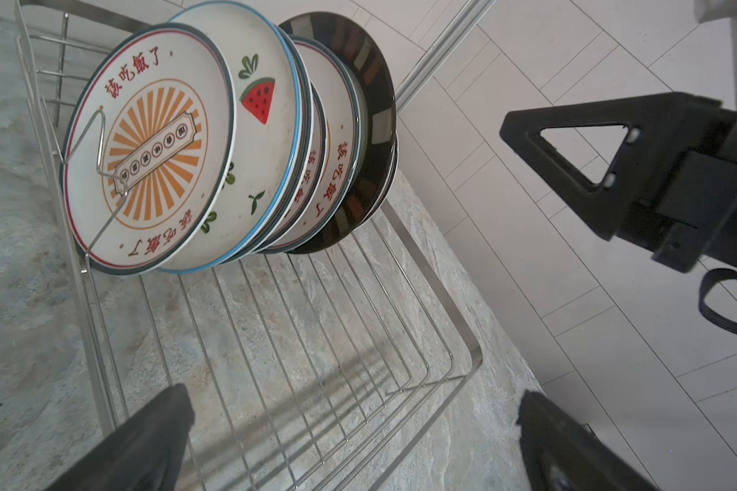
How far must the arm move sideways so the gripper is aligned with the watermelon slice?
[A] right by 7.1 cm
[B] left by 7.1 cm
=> [B] left by 7.1 cm
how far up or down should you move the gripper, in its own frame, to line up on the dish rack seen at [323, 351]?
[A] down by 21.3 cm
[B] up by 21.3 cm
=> [A] down by 21.3 cm
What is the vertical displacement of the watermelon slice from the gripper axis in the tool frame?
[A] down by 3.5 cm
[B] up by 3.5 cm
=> [B] up by 3.5 cm
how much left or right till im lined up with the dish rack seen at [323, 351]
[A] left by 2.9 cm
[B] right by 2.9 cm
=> [A] left by 2.9 cm
